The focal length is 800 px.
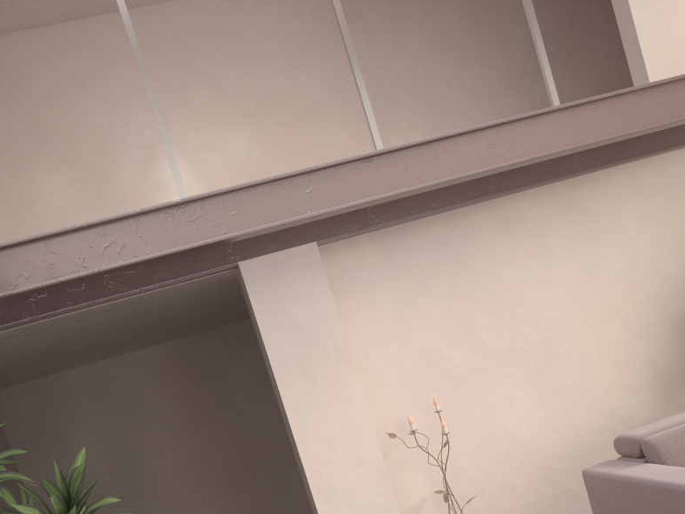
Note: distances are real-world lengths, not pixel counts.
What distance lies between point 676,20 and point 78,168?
13.2ft

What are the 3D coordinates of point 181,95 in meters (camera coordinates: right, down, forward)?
(-1.13, -1.11, 6.23)

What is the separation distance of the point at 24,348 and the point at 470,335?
252 centimetres

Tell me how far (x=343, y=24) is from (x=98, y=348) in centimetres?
298

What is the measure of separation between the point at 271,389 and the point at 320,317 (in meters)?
2.61

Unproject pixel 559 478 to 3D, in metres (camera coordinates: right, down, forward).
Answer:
(1.20, 1.21, 4.22)

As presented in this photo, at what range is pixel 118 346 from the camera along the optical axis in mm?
5797

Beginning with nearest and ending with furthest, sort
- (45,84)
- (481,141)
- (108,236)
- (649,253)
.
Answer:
(108,236), (481,141), (649,253), (45,84)

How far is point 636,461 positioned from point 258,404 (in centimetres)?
365

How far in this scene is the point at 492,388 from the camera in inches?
168

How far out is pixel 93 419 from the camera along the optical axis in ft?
20.5

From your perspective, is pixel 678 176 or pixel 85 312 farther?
pixel 678 176

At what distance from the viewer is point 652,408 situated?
4366 millimetres

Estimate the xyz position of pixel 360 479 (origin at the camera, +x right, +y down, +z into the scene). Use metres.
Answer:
(0.08, 1.11, 3.90)

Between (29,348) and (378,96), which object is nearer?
(29,348)

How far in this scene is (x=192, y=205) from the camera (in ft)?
11.5

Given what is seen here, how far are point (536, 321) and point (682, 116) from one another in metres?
1.24

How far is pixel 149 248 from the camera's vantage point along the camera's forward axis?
346cm

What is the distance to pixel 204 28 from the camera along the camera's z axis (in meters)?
6.34

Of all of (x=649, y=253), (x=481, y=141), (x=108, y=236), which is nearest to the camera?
(x=108, y=236)

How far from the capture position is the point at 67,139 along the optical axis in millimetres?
6054

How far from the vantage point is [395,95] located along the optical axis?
6452 millimetres
